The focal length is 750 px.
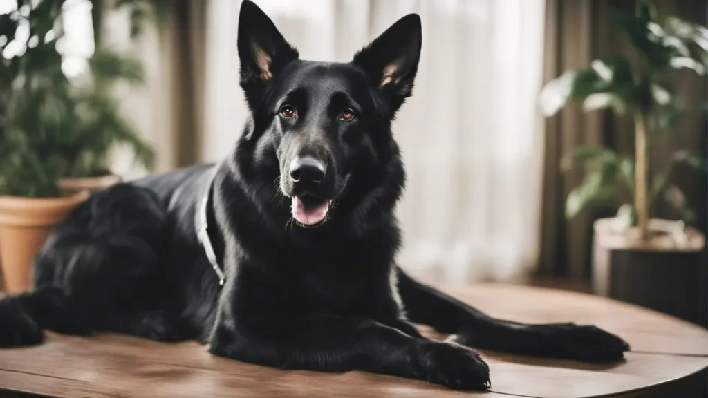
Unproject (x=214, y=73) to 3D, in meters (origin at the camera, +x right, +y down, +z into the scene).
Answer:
(-0.69, -0.62, 3.71)

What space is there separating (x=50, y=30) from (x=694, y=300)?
8.93 feet

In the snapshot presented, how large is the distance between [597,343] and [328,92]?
2.61ft

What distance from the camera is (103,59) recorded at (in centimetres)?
301

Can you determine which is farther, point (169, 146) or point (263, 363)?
point (169, 146)

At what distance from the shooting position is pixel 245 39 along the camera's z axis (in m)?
1.66

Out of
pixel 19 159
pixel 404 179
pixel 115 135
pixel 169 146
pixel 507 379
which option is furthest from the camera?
pixel 169 146

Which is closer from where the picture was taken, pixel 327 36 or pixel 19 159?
pixel 19 159

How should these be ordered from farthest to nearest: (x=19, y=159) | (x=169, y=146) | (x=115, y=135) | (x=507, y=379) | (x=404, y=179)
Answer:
(x=169, y=146)
(x=115, y=135)
(x=19, y=159)
(x=404, y=179)
(x=507, y=379)

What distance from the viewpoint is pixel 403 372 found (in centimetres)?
146

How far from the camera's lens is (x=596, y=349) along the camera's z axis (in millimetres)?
1625

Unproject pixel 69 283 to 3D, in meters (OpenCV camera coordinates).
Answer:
(-0.72, 0.22, 1.91)

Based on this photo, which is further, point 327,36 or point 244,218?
point 327,36

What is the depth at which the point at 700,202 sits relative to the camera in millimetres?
4020

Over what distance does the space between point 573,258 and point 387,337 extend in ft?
9.74

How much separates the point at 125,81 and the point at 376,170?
79.1 inches

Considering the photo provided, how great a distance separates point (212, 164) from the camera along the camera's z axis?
215 cm

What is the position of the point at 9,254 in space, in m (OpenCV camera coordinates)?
(-1.13, 0.18, 2.47)

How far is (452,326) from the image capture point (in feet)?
5.96

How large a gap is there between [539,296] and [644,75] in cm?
146

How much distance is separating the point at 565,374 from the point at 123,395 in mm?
865

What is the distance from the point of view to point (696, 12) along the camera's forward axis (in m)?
3.89

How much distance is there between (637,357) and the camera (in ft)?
5.42
